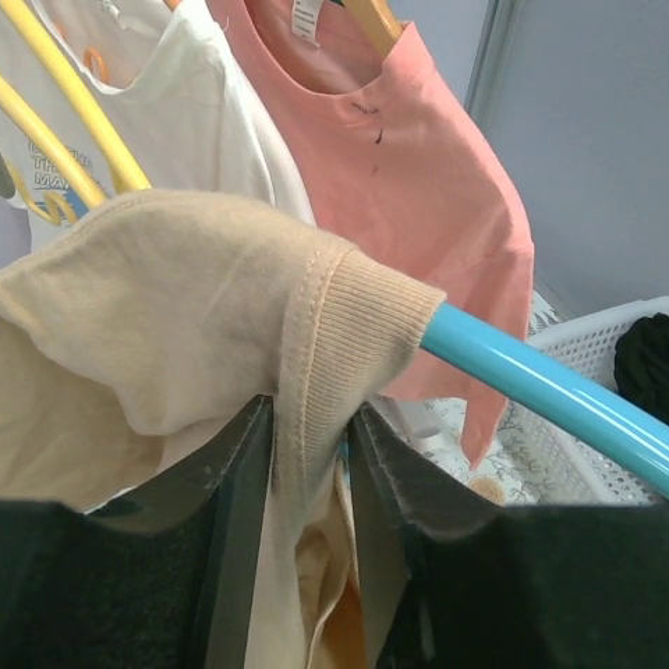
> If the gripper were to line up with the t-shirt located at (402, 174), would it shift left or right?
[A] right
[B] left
[A] right
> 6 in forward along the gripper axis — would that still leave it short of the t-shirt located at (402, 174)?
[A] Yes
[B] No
[A] Yes
